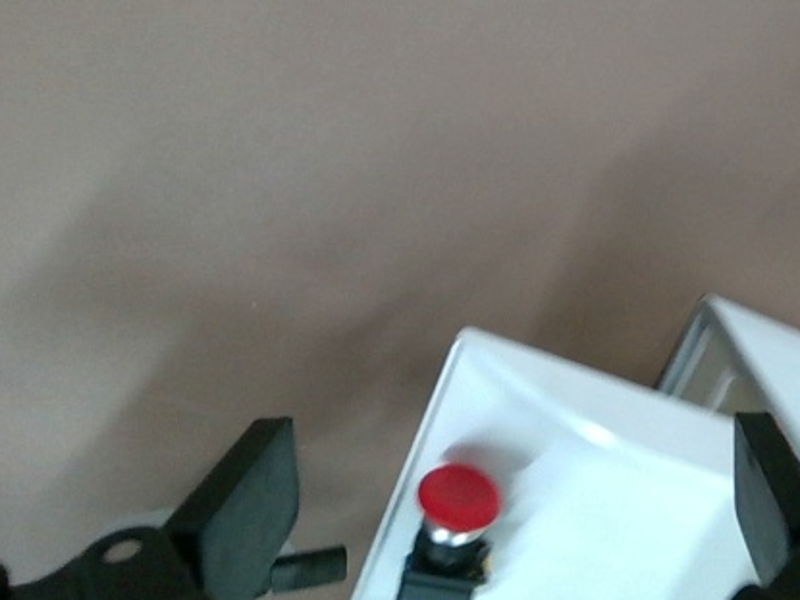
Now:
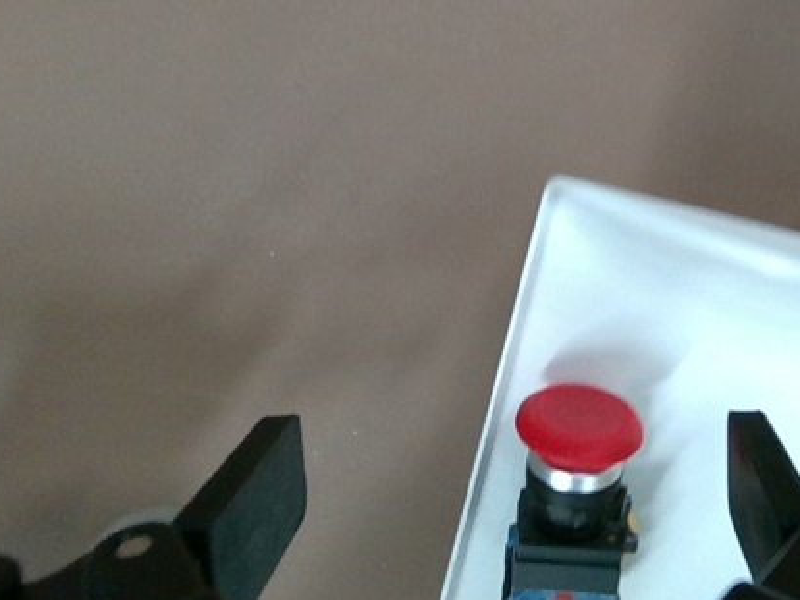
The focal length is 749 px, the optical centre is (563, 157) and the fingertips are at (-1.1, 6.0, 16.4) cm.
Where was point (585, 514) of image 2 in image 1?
[454, 557]
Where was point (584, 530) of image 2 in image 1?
[452, 567]
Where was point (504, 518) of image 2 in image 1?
[403, 548]
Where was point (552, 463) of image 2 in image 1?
[436, 523]
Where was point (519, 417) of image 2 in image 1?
[420, 487]
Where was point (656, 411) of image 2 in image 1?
[515, 489]
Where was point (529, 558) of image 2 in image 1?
[414, 581]
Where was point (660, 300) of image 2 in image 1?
[527, 419]
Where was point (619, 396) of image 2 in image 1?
[490, 478]
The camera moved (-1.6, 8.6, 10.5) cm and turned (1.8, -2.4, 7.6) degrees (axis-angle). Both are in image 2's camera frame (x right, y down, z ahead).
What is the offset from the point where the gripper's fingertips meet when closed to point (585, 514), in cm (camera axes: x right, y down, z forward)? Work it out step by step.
In image 1: (454, 557)
Lens distortion: small
Without the rotation = (454, 557) rotated by (-1.8, 2.4, -7.6) degrees = (540, 595)
Parallax in y = 595 - 514 = 81 px
Pixels from centre = 595 - 157 = 438 px
Depth = (focal length · move down - pixels from centre · move ahead) / parallax = (749 · 8.6 - 438 · 10.5) / 81 = (6441.4 - 4599) / 81 = 1842.4 / 81 = 22.7 cm
Right of the camera = (x - centre x) · depth / focal length = (585 - 563) · 22.7 / 749 = 0.7 cm
Down from the camera = (y - centre y) · depth / focal length = (514 - 157) · 22.7 / 749 = 10.8 cm
Offset = (right, down, depth) - fingertips = (0.7, 10.8, 22.7) - (-1.1, 6.0, 16.4) = (1.8, 4.8, 6.3) cm
Between the fingers? no
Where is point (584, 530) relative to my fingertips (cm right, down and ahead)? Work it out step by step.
In image 1: (452, 567)
Lens distortion: small
Without the rotation = (452, 567) rotated by (-1.8, 2.4, -7.6) degrees = (539, 606)
Parallax in y = 606 - 530 = 76 px
Pixels from centre = 606 - 157 = 449 px
Depth = (focal length · move down - pixels from centre · move ahead) / parallax = (749 · 8.6 - 449 · 10.5) / 76 = (6441.4 - 4714.5) / 76 = 1726.9 / 76 = 22.7 cm
Right of the camera ≈ 0.6 cm
Down from the camera ≈ 11.4 cm
Offset = (right, down, depth) - fingertips = (0.6, 11.4, 22.7) - (-1.1, 6.0, 16.4) = (1.7, 5.4, 6.3) cm
Between the fingers? no
